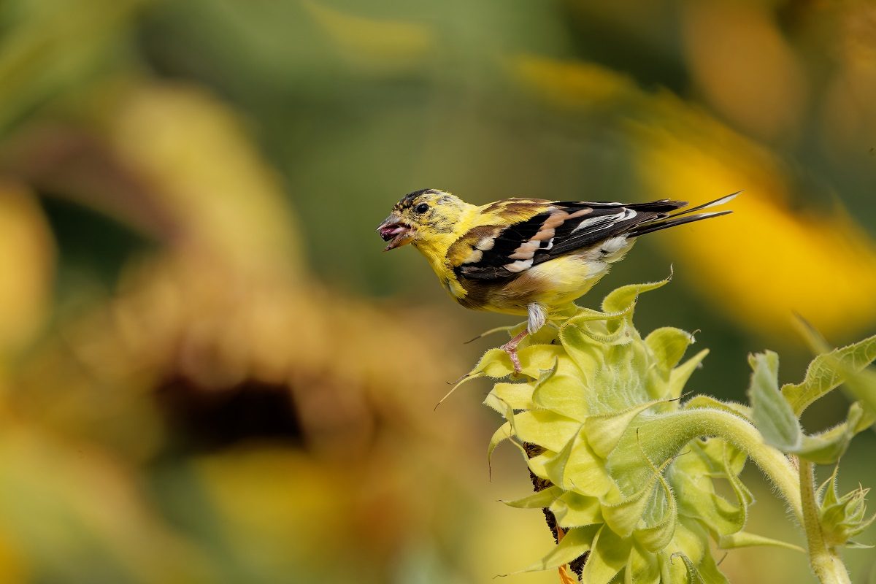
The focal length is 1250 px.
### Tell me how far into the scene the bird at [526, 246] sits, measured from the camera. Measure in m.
Approx. 0.424 metres

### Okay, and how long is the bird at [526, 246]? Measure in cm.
Approx. 11.8 centimetres

